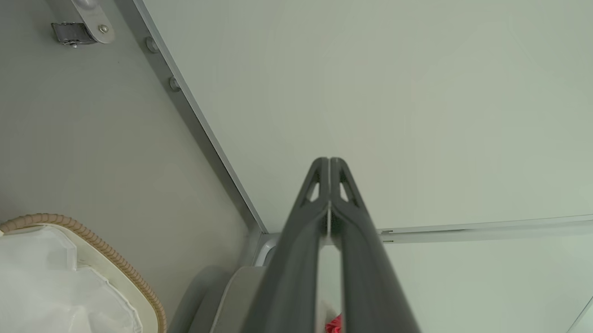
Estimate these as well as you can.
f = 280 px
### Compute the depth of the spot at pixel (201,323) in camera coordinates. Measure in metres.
0.685 metres

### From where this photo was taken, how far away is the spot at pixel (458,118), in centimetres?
56.9 centimetres

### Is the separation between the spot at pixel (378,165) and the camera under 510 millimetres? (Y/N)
N

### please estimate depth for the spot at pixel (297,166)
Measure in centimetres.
74.9 centimetres

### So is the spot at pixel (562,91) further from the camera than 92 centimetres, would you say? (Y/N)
N

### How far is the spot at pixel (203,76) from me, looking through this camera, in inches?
24.9 inches

